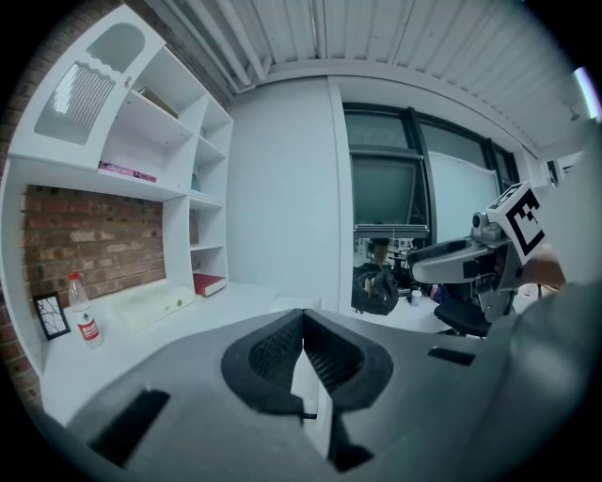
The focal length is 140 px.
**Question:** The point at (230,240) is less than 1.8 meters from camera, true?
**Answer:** Yep

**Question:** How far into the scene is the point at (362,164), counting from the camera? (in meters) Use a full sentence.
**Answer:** The point at (362,164) lies at roughly 1.351 meters from the camera.

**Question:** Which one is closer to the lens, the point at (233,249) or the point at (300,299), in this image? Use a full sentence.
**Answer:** In the depth comparison of the point at (233,249) and the point at (300,299), the closer one is the point at (300,299).

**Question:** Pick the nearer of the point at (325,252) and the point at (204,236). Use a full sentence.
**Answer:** Of the point at (204,236) and the point at (325,252), the one nearer the lens is the point at (204,236).

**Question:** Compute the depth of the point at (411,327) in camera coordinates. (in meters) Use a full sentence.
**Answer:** From where the picture was taken, the point at (411,327) is about 0.809 meters away.

